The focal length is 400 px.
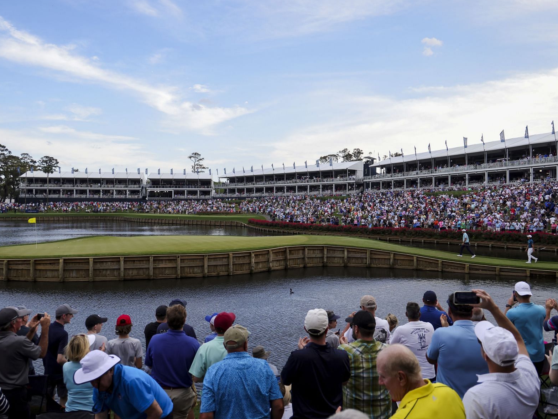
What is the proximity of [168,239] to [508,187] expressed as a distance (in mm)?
49579

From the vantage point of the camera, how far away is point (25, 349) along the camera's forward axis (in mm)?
5230

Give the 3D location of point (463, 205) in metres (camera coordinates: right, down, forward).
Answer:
(22.62, -0.48, 50.25)

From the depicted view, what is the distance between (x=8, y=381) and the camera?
5152 millimetres

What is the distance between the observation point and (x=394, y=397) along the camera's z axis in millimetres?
3178

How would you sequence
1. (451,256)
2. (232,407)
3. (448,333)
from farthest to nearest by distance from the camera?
(451,256) > (448,333) > (232,407)

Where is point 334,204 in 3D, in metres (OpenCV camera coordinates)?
(9.09, -0.75, 66.22)

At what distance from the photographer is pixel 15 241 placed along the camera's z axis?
40.1 meters

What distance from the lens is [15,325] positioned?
17.8ft

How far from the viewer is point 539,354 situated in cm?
696

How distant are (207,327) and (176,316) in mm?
10096

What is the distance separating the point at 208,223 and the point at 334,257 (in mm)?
46203

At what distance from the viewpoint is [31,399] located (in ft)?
20.3

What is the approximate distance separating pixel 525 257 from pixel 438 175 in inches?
1959

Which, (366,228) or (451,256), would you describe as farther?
(366,228)

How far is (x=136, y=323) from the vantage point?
1514 cm

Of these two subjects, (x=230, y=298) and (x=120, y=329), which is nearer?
(x=120, y=329)

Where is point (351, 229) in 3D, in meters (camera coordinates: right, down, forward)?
(8.52, 2.38, 47.77)

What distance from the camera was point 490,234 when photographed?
38.9 metres

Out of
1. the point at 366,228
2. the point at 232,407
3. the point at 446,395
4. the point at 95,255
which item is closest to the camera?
the point at 446,395

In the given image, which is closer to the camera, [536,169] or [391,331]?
[391,331]

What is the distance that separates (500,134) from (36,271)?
79.8 m

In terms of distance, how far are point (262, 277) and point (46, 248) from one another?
14860 millimetres
